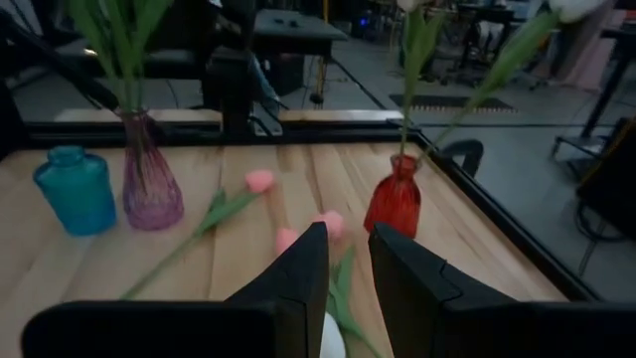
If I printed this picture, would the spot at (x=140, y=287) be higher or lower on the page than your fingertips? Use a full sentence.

The spot at (x=140, y=287) is lower in the picture.

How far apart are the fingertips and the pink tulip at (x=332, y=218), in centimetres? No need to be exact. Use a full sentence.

Right now, the pink tulip at (x=332, y=218) is 30cm from the gripper tips.

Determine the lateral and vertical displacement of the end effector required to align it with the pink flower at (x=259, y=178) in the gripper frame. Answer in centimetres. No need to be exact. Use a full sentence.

To center the pink flower at (x=259, y=178) on the tool axis, the gripper moves 10cm left and 11cm down.

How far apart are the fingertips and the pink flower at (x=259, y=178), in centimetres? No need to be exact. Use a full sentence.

Right now, the pink flower at (x=259, y=178) is 38cm from the gripper tips.

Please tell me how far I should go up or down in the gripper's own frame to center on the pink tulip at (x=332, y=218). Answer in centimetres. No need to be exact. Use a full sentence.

For the arm to point straight at the pink tulip at (x=332, y=218), its up/down shift in the end effector's frame is 13cm down.

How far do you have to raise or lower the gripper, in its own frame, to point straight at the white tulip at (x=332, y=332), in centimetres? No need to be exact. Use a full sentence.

The gripper's vertical error to the white tulip at (x=332, y=332), expressed in its own frame, is 17cm down.

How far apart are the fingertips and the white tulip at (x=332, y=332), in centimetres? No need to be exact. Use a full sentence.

Right now, the white tulip at (x=332, y=332) is 20cm from the gripper tips.

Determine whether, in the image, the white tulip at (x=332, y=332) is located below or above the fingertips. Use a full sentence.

In the image, the white tulip at (x=332, y=332) is below the fingertips.

